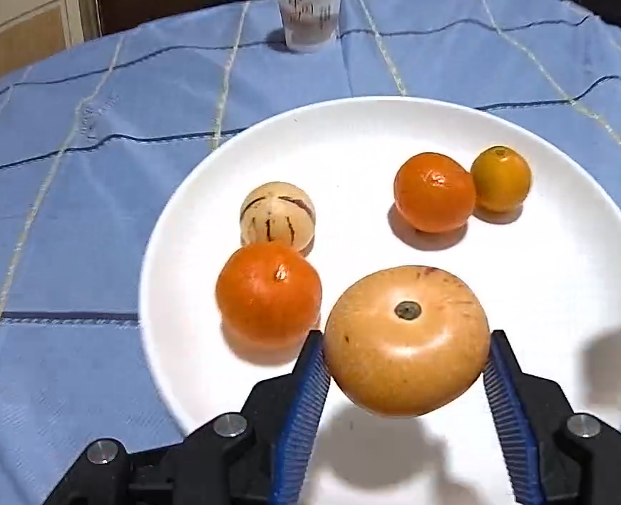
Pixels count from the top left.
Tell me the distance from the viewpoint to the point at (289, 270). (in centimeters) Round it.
Roughly 19 cm from the viewpoint.
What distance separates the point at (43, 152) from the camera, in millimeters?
That's 351 mm.
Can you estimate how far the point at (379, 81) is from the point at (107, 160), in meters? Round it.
approx 0.25 m
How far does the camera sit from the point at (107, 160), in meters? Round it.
0.33 m or so.
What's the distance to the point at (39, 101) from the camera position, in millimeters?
That's 416 mm.
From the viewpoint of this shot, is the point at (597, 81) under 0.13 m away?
no
